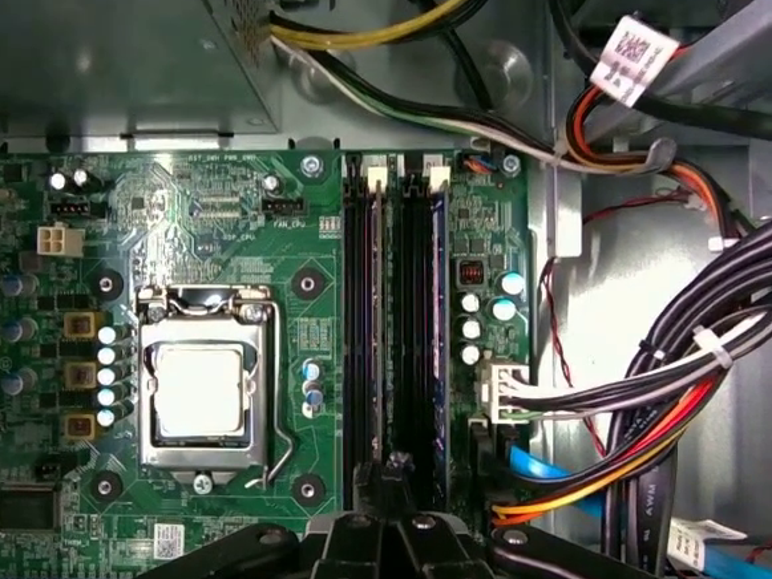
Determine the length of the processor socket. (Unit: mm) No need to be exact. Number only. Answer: 66
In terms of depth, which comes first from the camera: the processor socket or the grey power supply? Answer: grey power supply
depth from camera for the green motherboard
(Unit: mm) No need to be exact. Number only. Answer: 195
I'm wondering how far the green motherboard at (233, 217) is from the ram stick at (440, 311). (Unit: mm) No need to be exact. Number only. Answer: 83
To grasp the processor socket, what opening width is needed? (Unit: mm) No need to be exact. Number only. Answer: 46
